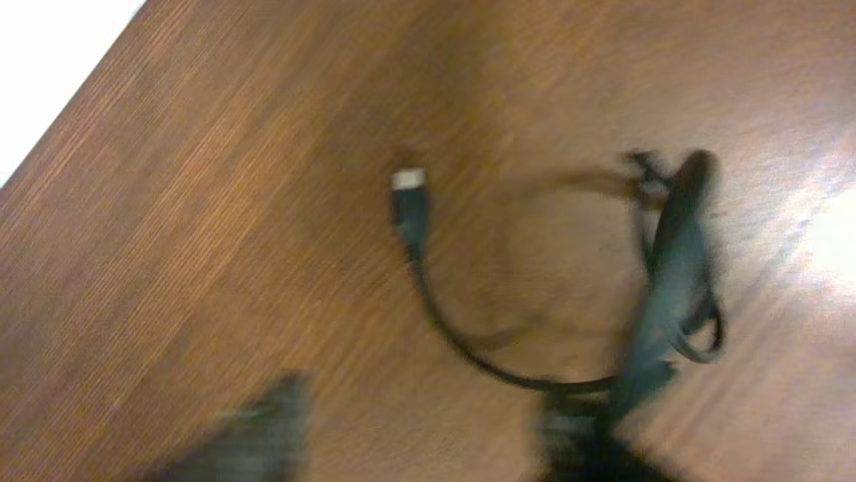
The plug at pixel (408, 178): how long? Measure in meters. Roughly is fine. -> 0.05 meters
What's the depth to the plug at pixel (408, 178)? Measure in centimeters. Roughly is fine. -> 25 centimeters
